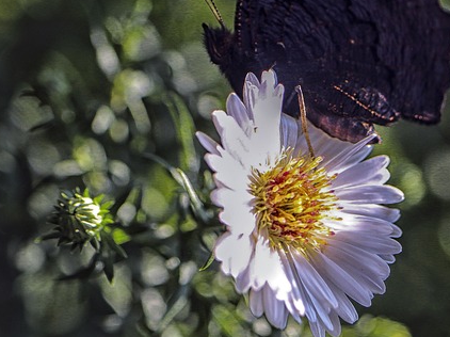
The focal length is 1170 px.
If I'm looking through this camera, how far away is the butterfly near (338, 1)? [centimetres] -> 14 cm
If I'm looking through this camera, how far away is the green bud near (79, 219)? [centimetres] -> 13 cm
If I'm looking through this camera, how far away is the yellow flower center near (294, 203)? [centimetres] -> 14 cm
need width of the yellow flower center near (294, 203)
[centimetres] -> 1 cm
